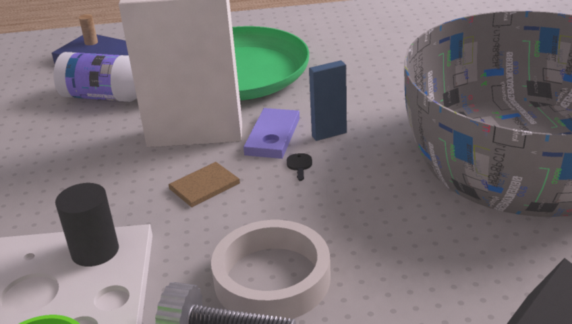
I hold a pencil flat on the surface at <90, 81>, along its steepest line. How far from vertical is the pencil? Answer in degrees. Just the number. 17
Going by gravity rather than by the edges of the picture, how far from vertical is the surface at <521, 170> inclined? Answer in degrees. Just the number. 7
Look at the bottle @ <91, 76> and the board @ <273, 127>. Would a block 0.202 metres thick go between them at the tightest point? no
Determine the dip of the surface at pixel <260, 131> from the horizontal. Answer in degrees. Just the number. 0
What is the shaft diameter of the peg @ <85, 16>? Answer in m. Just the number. 0.017
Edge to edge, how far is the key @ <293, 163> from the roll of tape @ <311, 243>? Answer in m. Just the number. 0.089
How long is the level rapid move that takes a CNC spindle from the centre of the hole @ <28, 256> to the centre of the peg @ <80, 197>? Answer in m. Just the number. 0.056
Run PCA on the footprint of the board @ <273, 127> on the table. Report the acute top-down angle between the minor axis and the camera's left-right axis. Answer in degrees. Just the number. 16
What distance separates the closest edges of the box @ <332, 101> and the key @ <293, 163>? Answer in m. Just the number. 0.029
